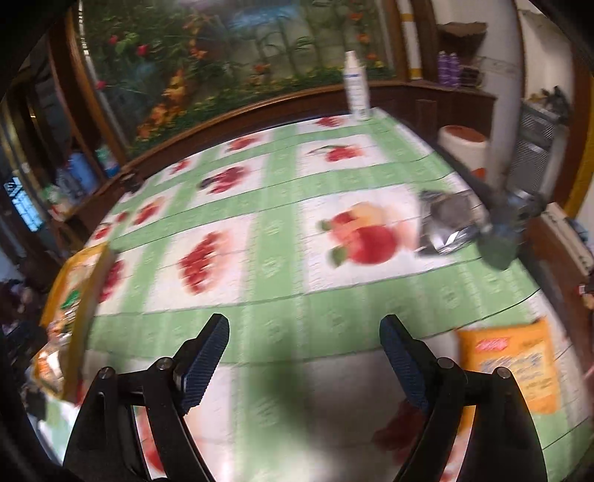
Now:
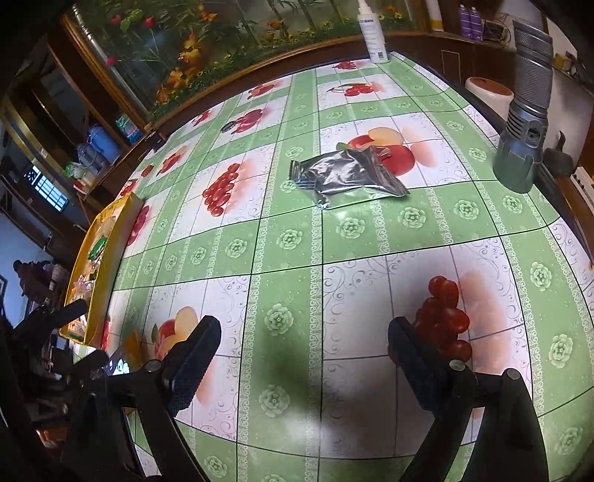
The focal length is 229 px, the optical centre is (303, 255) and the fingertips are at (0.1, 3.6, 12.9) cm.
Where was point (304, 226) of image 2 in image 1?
[288, 317]
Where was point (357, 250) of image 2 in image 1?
[342, 345]
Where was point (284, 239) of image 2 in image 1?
[267, 330]
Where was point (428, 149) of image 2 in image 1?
[413, 230]
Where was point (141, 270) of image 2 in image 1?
[115, 334]
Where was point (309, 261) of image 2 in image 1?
[294, 355]
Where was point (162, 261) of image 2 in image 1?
[138, 331]
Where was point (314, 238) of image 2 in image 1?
[299, 332]
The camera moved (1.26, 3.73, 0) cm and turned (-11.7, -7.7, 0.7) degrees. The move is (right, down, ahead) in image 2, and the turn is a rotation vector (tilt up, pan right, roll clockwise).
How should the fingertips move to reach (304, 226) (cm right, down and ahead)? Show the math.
In image 1: (288, 317)
Lens distortion: small
Without the rotation = (288, 317) rotated by (11.7, 7.7, -0.7) degrees = (319, 269)
Disparity in y = 269 - 226 = 43 px
Pixels from centre = 269 - 255 = 14 px
Depth = (focal length · move down - pixels from centre · move ahead) / disparity = (229 · 3.73 - 14 · 0) / 43 = (854.17 - 0) / 43 = 854.17 / 43 = 19.9 cm
Right of the camera = (x - centre x) · depth / focal length = (304 - 303) · 19.9 / 229 = 0.1 cm
Down from the camera = (y - centre y) · depth / focal length = (226 - 255) · 19.9 / 229 = -2.5 cm
Offset = (right, down, depth) - fingertips = (0.1, -2.5, 19.9) - (0.1, 3.6, 12.9) = (0.0, -6.1, 7.0) cm
Between the fingers? no
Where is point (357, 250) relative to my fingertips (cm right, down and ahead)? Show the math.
In image 1: (342, 345)
Lens distortion: too large to triangulate
Estimated depth ≈ 16.2 cm
Right of the camera = (x - centre x) · depth / focal length = (357 - 303) · 16.2 / 229 = 3.8 cm
Down from the camera = (y - centre y) · depth / focal length = (250 - 255) · 16.2 / 229 = -0.4 cm
Offset = (right, down, depth) - fingertips = (3.8, -0.4, 16.2) - (0.1, 3.6, 12.9) = (3.7, -4.0, 3.3) cm
Between the fingers? no
